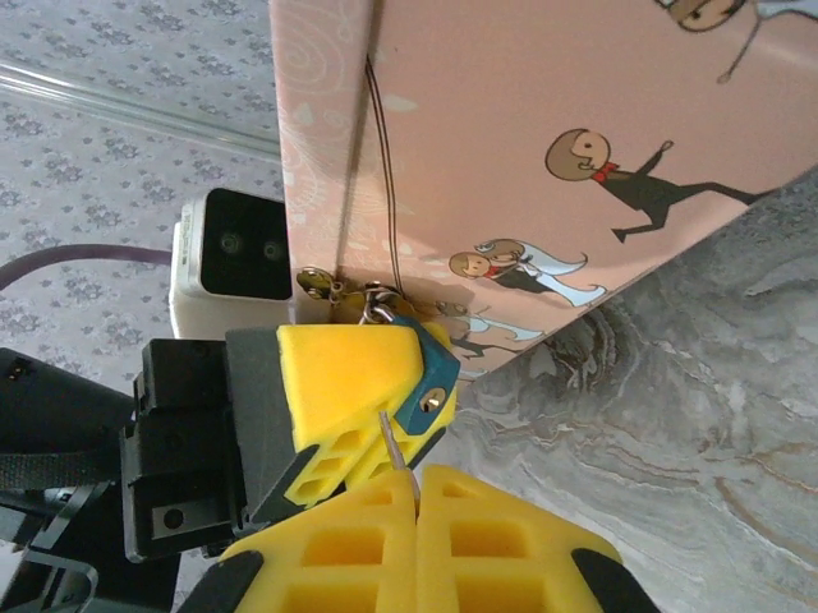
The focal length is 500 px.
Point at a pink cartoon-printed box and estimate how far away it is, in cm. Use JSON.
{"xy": [495, 160], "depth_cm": 8.8}
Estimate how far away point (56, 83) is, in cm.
74.5
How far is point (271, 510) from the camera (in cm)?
14.4
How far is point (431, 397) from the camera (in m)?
0.13
